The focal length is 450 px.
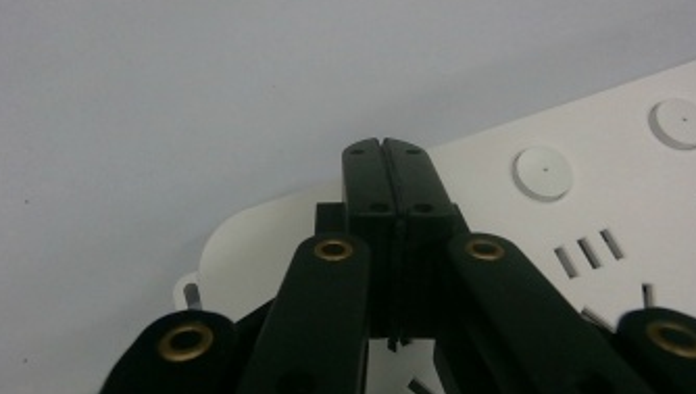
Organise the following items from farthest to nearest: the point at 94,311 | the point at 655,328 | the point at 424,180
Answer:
1. the point at 94,311
2. the point at 424,180
3. the point at 655,328

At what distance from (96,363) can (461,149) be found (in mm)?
115

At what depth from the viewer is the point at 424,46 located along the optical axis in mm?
170

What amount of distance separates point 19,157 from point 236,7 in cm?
9.3

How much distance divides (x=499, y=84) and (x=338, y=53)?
5.9 cm

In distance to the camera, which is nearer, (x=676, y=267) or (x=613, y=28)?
(x=676, y=267)

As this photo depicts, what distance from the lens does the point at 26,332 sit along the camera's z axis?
12.8cm

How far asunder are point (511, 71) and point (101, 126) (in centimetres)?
14.6

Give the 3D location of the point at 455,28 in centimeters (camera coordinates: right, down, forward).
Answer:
(4.1, -6.5, 17.3)

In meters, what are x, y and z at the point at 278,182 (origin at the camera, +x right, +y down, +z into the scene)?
(-0.022, -0.005, 0.147)

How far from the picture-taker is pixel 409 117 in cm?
15.7

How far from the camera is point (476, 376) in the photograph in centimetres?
6.6

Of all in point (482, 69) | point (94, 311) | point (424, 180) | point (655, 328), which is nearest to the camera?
point (655, 328)

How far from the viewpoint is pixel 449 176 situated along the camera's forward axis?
0.113m

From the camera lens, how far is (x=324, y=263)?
0.072 meters

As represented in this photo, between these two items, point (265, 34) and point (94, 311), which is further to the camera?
point (265, 34)

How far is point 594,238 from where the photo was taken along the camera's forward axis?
0.353 ft

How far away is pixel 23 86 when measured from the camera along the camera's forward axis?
162 mm

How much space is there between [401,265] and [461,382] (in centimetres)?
2.2

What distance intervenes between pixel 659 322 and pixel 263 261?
7.6 cm

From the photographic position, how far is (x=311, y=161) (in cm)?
15.0

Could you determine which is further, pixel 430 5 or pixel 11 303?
pixel 430 5

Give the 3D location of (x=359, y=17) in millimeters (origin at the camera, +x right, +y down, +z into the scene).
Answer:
(4, -69, 175)
